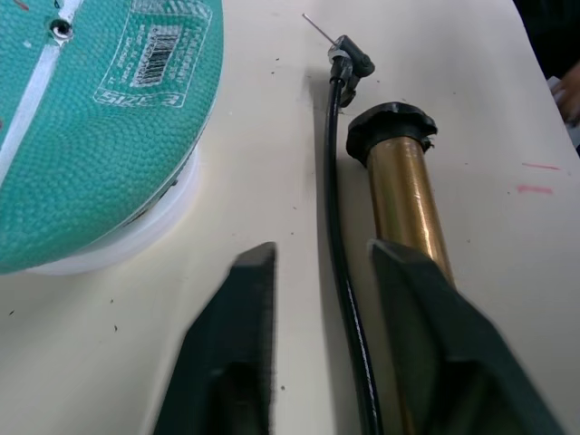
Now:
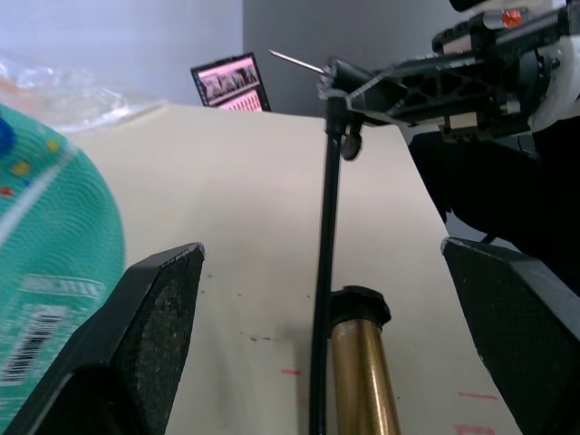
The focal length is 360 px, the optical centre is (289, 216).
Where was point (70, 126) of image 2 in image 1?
out of view
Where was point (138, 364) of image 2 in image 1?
on the gripper
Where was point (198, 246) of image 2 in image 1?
on the gripper
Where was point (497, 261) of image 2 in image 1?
on the gripper
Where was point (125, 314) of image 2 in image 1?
on the gripper
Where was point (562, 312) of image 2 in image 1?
on the gripper
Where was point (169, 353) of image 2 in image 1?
on the gripper
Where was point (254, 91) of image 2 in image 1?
out of view
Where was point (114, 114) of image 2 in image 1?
out of view
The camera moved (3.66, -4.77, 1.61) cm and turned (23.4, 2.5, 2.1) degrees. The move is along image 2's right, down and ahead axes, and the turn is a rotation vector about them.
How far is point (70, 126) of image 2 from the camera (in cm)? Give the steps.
Match in image 1: out of view, so can't triangulate
Estimated depth ≈ 44.6 cm
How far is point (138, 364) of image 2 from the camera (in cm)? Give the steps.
Match in image 1: it moves with the camera, so can't triangulate
Estimated depth ≈ 6.0 cm
